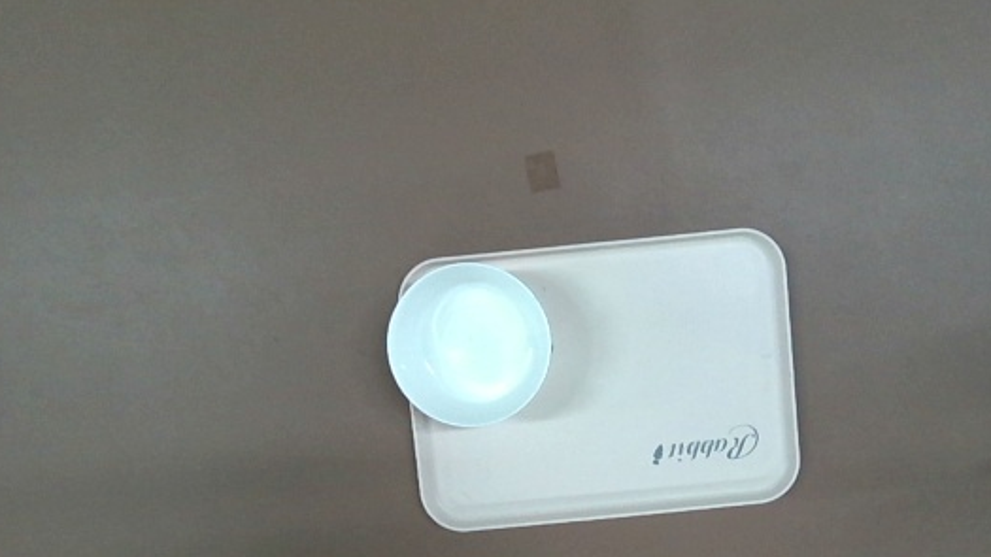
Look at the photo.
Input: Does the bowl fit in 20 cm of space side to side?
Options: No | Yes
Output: Yes
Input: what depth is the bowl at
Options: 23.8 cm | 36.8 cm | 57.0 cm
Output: 57.0 cm
